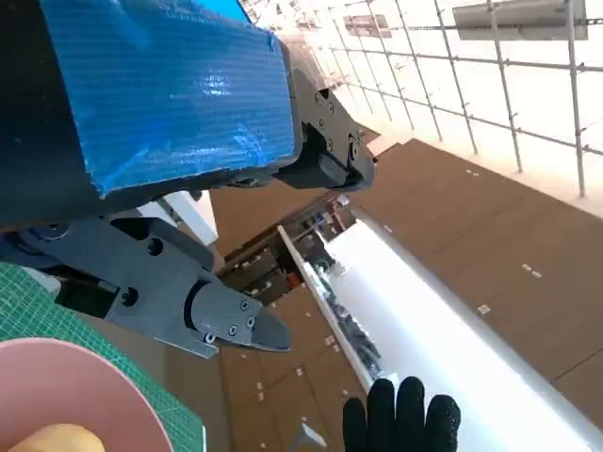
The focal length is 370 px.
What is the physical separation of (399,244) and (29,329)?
8.211 feet

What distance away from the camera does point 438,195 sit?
284.7 centimetres

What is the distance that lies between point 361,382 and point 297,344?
0.550 m

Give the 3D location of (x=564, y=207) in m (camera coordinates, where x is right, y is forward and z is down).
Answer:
(1.555, 2.151, -0.122)

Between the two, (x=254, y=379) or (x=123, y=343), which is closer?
(x=123, y=343)

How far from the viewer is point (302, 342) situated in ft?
7.770

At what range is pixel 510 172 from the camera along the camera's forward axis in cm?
307.8

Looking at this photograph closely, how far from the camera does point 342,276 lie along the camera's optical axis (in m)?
3.104

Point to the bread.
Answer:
(57, 441)

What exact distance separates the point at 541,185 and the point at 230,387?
268.6cm

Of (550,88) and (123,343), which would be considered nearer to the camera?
(123,343)

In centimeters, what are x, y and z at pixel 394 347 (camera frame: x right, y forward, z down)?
(59.5, 233.7, 75.3)

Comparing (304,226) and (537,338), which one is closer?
(537,338)

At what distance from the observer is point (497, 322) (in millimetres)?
1843

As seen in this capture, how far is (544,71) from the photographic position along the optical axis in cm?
259.9

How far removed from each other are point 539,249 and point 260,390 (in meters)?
1.798

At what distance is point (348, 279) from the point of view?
3.051 m

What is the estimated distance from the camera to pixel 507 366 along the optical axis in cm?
176.9
